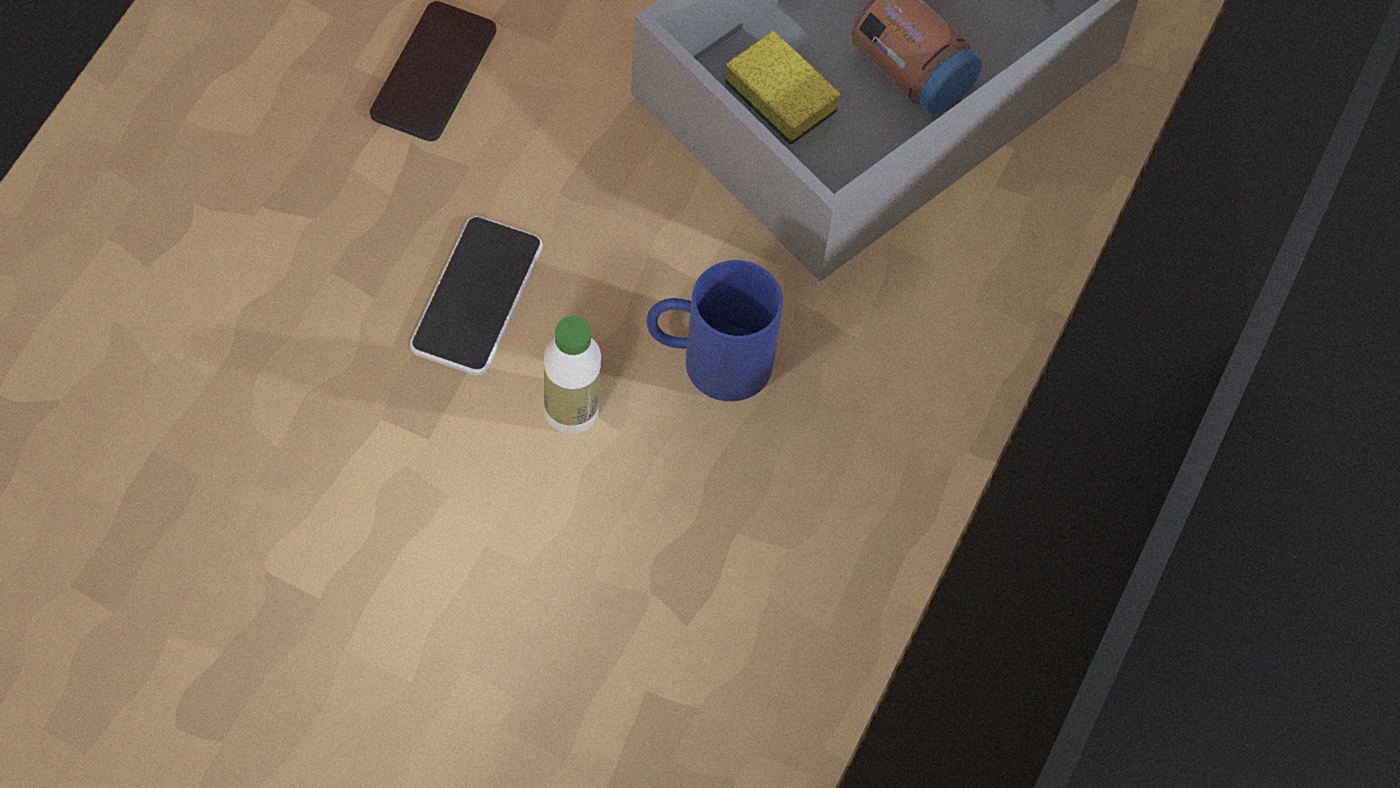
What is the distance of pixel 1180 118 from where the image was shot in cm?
367.5

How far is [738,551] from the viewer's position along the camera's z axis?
2343 millimetres

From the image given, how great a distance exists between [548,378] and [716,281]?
16.9cm

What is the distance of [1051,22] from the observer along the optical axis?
2616 mm

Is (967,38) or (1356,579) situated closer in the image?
(967,38)

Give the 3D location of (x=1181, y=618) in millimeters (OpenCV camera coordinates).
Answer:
(577, 269, 3332)

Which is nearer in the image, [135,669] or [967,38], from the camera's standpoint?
[135,669]

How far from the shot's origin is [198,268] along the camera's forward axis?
8.022ft

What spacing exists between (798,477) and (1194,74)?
1.53 m

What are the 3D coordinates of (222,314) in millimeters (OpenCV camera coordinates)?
(-416, -69, 2425)

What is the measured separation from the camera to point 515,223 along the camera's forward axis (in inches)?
97.80

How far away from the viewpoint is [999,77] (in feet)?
8.01

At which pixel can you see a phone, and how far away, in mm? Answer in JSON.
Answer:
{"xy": [433, 71], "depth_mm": 2547}

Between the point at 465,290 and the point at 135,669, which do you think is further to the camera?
the point at 465,290

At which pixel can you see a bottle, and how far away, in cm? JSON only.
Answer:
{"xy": [572, 377], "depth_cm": 230.2}

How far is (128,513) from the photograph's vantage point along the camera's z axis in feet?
7.64

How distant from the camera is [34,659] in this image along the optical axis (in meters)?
2.26

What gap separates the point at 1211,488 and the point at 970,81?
3.387 feet

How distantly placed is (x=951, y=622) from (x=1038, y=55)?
1.03 m
